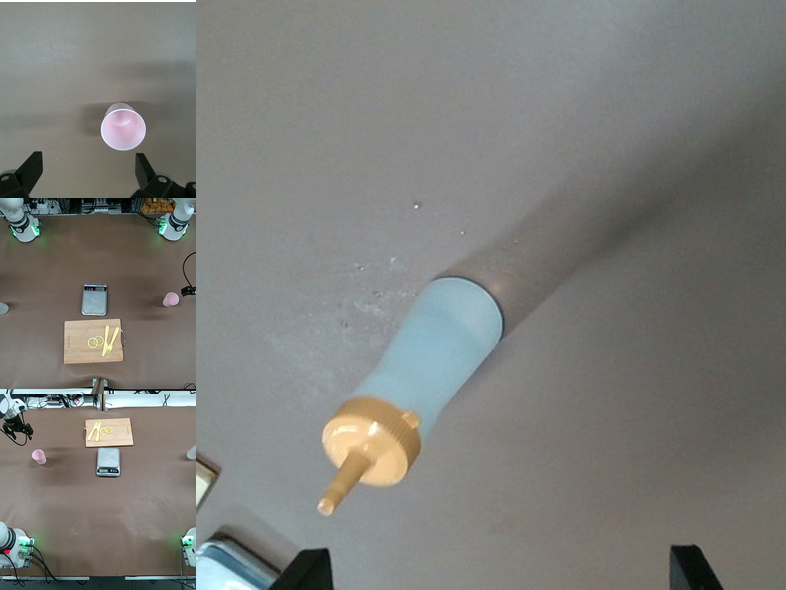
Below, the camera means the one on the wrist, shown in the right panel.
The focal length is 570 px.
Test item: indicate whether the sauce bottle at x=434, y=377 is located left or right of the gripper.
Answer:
Left
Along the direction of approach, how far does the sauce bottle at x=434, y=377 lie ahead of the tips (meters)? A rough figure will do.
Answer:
0.20m
